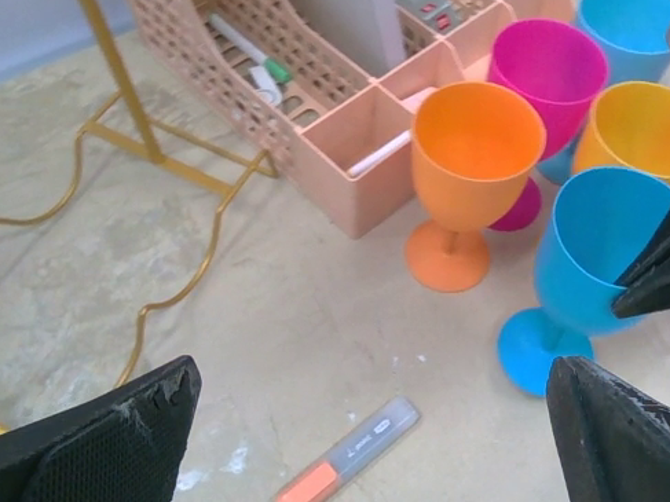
Suppose the yellow cup at x=640, y=135 gets flicked horizontally so it leaves the picture as soon as possible. Does it go left or right?
(A) right
(B) left

A

If you covered the half of the photo that doesn't show the orange goblet, which half would stay visible, right or left?
(A) right
(B) left

A

Scanning the image from right to left, is the yellow cup at x=640, y=135 passed before the orange goblet?
(A) yes
(B) no

A

Which side border of the image, left or right, has more space between it and the magenta cup at x=550, y=63?
(A) left
(B) right

A

